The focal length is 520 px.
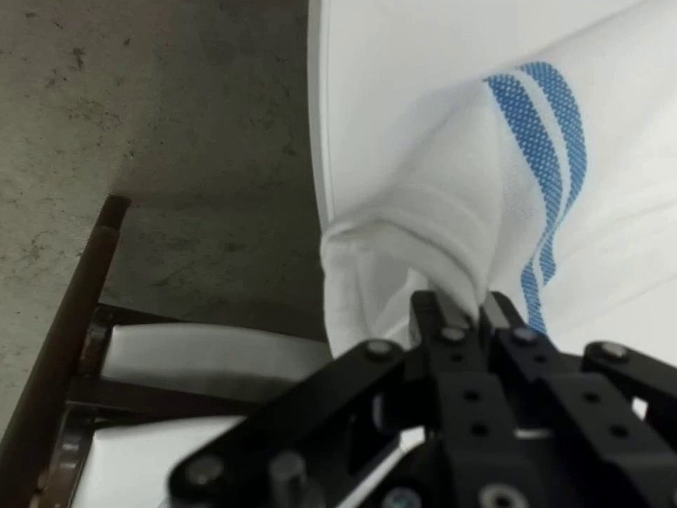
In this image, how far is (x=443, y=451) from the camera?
0.285 ft

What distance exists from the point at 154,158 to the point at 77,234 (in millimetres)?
200

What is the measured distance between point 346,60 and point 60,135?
2.751 feet

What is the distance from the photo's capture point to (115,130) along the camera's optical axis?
2.952 ft

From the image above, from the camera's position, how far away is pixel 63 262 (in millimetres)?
972

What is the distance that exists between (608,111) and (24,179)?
0.950m

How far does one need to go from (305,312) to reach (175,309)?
0.880 feet

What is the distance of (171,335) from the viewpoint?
0.567 metres

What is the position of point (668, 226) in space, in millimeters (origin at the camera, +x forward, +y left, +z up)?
(258, -169, 14)

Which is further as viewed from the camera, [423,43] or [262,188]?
[262,188]

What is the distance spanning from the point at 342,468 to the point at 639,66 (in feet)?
0.654

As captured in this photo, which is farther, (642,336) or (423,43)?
(642,336)

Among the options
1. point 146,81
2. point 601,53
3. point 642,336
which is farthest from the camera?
point 146,81

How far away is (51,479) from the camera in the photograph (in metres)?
0.412

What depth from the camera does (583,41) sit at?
20.7 cm

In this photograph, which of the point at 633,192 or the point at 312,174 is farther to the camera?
the point at 312,174

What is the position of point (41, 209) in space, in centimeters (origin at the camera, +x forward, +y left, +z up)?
(92.7, 51.8, 7.7)

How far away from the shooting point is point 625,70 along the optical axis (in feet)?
0.674

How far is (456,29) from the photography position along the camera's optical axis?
20.5 cm

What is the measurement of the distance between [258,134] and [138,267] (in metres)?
0.345

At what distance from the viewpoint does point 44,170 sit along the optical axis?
0.903m

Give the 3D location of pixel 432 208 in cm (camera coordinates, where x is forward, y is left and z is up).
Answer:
(16.8, -3.1, 1.5)

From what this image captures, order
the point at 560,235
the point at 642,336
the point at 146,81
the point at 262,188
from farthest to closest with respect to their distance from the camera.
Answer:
1. the point at 262,188
2. the point at 146,81
3. the point at 642,336
4. the point at 560,235
